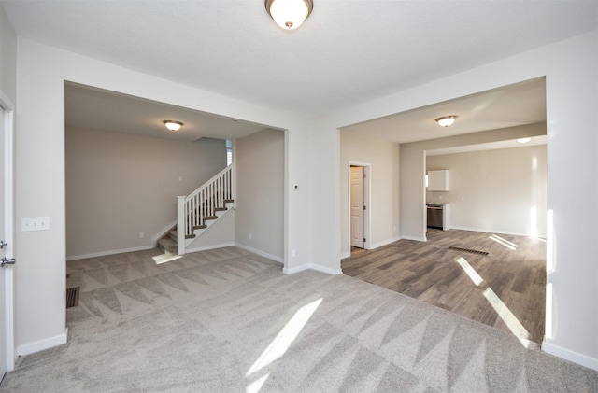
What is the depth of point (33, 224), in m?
2.168
